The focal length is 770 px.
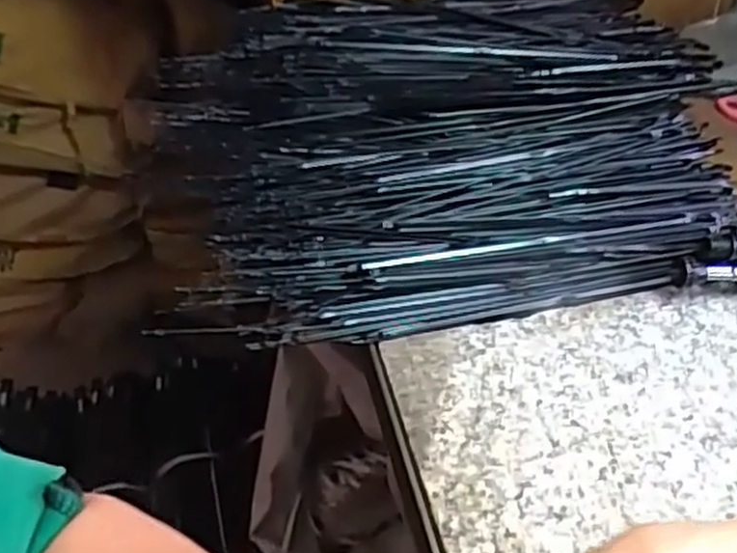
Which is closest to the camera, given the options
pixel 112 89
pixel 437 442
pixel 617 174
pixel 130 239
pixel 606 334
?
pixel 437 442

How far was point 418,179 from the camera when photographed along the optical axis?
503 mm

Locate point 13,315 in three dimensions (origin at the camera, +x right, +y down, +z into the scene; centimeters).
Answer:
(-64.4, 6.9, 152.0)

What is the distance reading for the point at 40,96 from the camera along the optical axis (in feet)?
3.878

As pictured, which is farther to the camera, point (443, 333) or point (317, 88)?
point (317, 88)

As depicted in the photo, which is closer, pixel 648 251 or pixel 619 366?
pixel 619 366

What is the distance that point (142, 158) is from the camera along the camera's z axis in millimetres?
1224

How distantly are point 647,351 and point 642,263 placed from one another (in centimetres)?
6.6

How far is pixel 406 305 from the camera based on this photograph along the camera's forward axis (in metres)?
0.453

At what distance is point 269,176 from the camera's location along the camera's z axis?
532 mm

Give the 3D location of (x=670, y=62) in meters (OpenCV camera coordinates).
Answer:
(0.230, -0.163, 0.556)

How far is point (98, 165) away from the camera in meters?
1.264

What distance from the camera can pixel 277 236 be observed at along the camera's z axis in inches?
19.03

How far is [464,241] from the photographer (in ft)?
1.548

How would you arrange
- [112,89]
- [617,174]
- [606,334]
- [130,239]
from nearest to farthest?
[606,334], [617,174], [112,89], [130,239]

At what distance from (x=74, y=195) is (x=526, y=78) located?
1.015 metres

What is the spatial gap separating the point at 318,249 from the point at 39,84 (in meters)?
0.857

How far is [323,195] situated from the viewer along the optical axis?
0.507 meters

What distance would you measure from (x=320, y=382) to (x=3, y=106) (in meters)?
0.677

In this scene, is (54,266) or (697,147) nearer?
(697,147)

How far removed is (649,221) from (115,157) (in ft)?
3.116

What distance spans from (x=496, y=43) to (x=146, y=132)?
0.742 m

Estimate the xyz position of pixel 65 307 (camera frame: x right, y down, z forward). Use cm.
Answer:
(-56.0, 5.6, 153.9)
